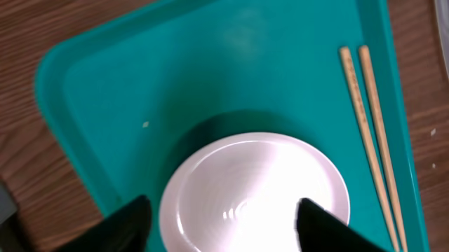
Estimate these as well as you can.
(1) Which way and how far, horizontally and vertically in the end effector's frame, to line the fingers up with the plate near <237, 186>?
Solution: 1.3 cm right, 8.6 cm down.
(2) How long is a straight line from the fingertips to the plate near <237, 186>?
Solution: 14.2 cm.
